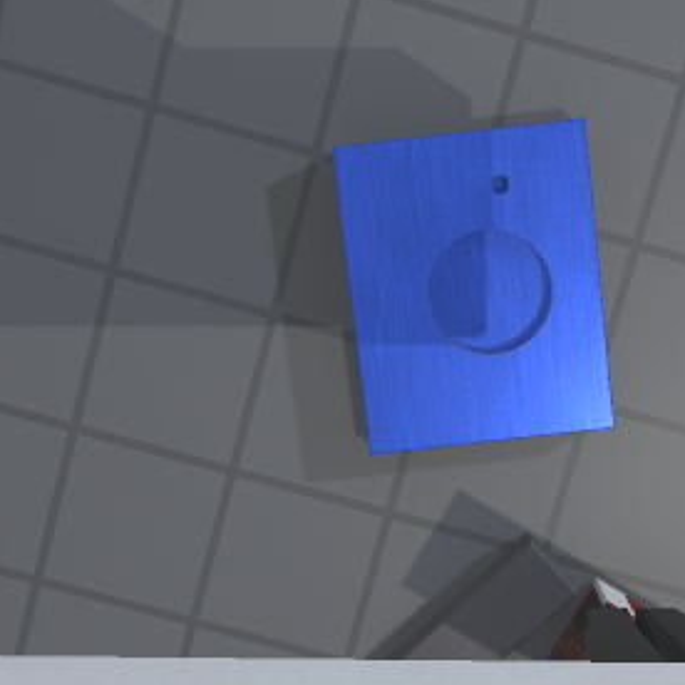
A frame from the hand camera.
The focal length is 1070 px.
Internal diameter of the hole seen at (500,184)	5 mm
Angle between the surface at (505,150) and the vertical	90°
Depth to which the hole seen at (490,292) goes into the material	6 mm
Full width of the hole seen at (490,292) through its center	34 mm
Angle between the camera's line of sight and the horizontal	83°
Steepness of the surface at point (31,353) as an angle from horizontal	0°
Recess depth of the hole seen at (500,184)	5 mm
